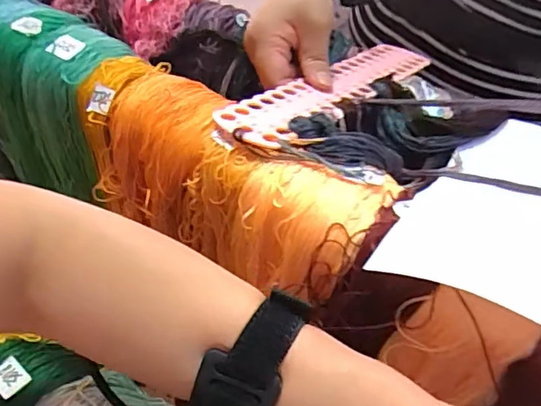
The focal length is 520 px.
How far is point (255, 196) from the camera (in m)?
0.338
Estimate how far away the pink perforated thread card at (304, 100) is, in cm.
45.5
